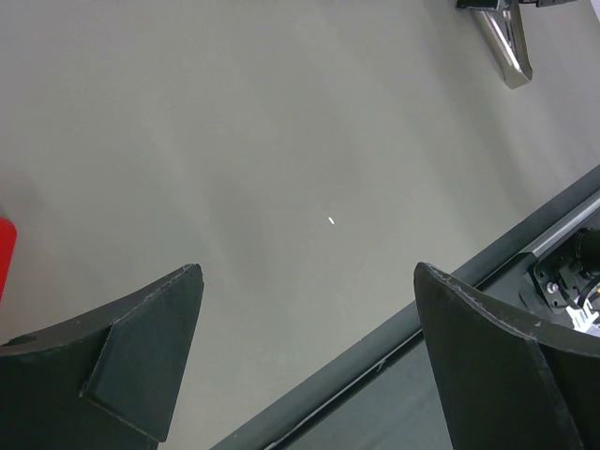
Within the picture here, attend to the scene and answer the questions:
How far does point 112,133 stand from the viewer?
304 mm

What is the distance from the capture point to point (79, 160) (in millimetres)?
293

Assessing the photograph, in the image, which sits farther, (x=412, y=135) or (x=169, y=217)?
(x=412, y=135)

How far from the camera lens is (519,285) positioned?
1.444ft

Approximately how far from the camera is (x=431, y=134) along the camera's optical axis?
42.0 centimetres

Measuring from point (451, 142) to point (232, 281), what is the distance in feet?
0.976

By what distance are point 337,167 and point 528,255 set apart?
0.890 feet

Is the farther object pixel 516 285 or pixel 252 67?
pixel 516 285

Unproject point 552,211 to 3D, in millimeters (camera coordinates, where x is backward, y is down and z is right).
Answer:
(-483, -19, 330)

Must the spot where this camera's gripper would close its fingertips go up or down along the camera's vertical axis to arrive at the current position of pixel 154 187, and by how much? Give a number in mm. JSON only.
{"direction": "up", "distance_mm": 51}

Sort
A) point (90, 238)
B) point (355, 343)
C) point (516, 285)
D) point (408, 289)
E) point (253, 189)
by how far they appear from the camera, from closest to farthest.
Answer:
point (90, 238) → point (253, 189) → point (355, 343) → point (408, 289) → point (516, 285)

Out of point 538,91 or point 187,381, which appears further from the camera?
point 538,91

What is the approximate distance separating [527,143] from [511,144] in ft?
0.097

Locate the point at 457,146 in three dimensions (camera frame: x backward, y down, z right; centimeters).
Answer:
(-43.2, -9.4, 18.1)

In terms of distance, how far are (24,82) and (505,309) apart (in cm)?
36.0

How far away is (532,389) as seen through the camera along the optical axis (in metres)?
0.070

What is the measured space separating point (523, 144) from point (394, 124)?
19.8 cm

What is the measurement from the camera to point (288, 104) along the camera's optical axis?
1.186 ft

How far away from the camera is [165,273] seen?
30.7 cm

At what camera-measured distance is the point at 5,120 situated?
279mm

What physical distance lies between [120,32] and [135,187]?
5.38 inches

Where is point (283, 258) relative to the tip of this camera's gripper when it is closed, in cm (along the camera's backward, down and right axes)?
(-19.5, 1.1, -2.1)

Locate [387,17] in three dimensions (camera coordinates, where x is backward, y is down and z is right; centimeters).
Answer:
(-41.6, -23.9, 9.5)

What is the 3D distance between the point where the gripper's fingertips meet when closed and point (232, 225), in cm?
19.4

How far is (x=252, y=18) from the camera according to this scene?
14.11 inches

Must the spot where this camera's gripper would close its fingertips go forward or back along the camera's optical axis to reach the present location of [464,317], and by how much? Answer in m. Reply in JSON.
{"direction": "back", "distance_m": 0.049}

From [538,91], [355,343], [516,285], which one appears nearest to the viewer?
[355,343]
